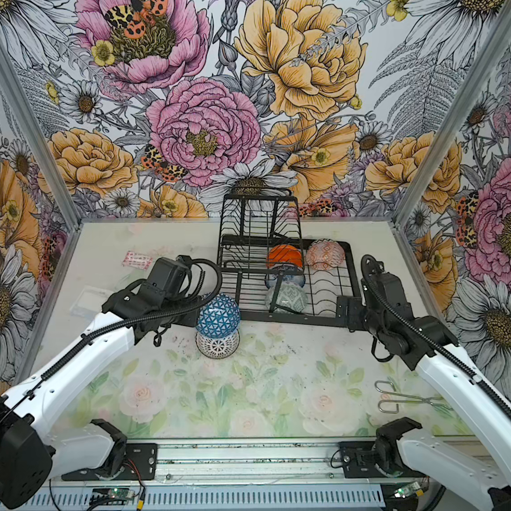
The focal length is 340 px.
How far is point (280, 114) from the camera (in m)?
0.977
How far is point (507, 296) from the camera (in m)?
0.815
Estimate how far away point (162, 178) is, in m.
1.143
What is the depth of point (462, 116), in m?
0.944
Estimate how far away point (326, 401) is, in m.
0.843
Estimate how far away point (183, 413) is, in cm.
82.3
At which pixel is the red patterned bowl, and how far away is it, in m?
(324, 253), 1.098 m
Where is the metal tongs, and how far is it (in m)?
(376, 382), 0.868 m
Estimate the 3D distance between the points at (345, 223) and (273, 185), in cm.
31.7
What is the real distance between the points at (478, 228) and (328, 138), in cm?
47.3
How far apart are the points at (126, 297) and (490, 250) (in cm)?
89.0
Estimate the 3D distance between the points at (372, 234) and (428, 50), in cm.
57.5
